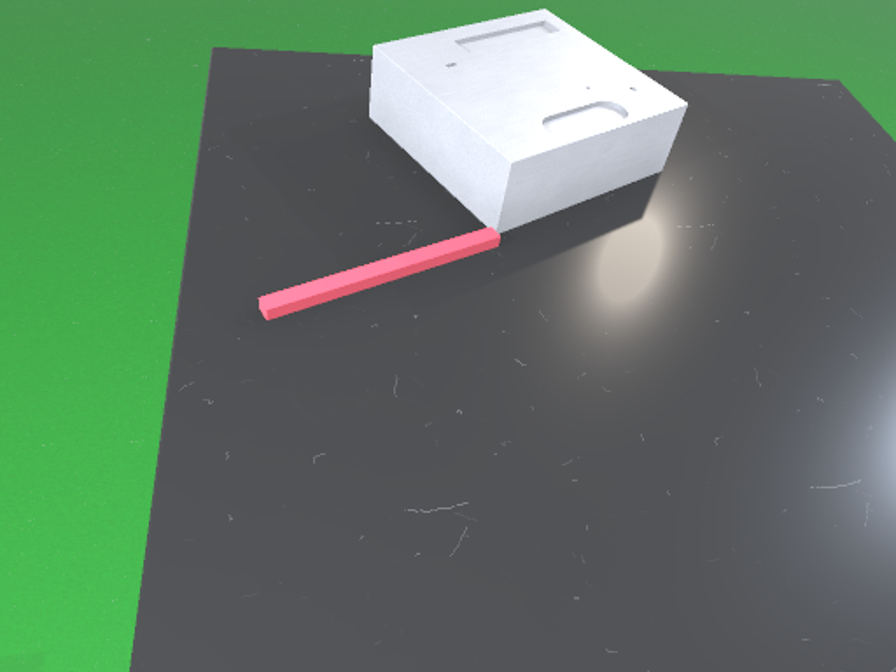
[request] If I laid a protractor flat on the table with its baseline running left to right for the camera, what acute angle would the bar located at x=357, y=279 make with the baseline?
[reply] 32 deg.
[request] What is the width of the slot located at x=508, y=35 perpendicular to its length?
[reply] 2.4 centimetres.
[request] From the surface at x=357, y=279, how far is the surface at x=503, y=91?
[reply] 22.5 centimetres.
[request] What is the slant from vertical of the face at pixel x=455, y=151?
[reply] 0 deg.
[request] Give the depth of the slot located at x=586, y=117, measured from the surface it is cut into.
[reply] 0.5 centimetres.
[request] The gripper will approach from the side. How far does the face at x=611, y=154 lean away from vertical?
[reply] 0 deg.
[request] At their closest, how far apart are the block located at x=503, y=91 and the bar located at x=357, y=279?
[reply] 0.6 centimetres.
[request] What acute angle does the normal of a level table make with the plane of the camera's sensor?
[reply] 46 deg.
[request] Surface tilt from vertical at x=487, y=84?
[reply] 90 deg.
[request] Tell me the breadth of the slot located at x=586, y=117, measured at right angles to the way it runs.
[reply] 3.2 centimetres.
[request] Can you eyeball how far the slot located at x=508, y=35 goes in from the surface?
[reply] 0.5 centimetres.
